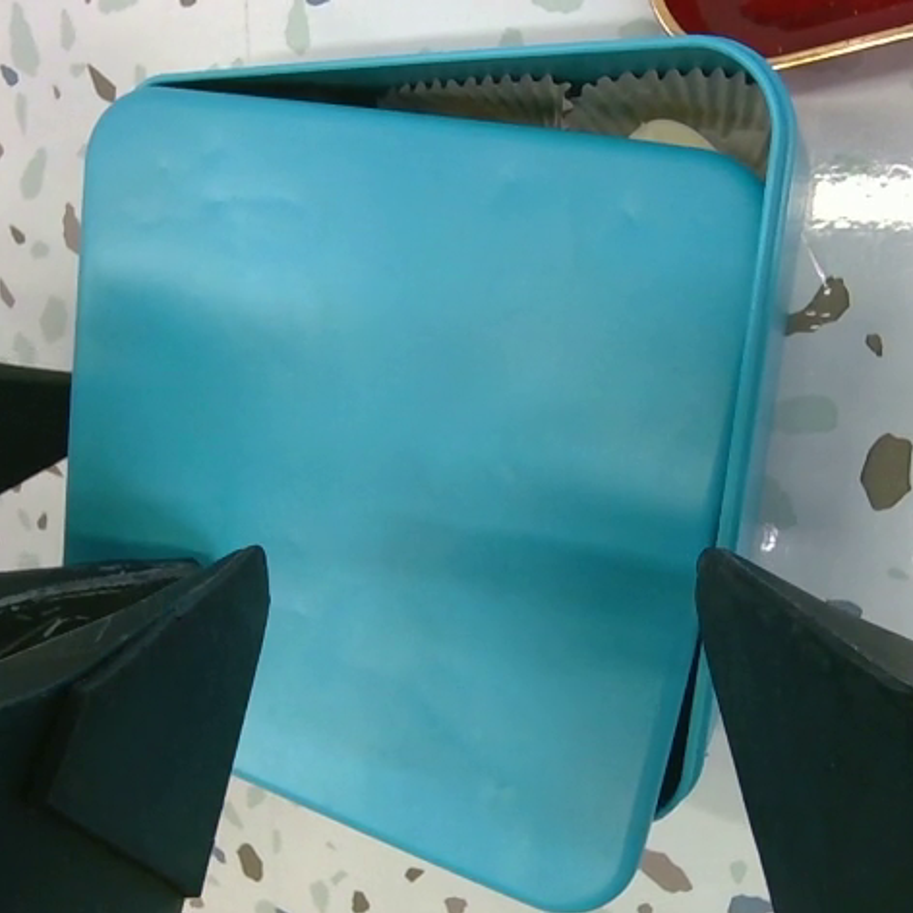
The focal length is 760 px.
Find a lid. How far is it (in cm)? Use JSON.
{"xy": [422, 356], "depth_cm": 17.7}
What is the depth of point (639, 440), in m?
0.161
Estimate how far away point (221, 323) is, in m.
0.198
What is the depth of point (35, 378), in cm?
24.7
